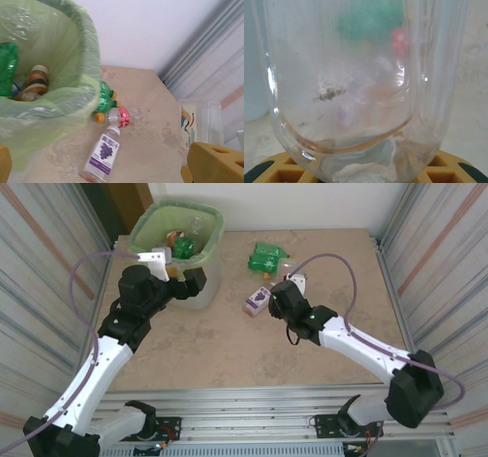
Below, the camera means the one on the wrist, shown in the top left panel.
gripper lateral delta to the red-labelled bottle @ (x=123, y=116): Right 8cm.
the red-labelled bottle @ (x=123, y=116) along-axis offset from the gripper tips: 36cm.
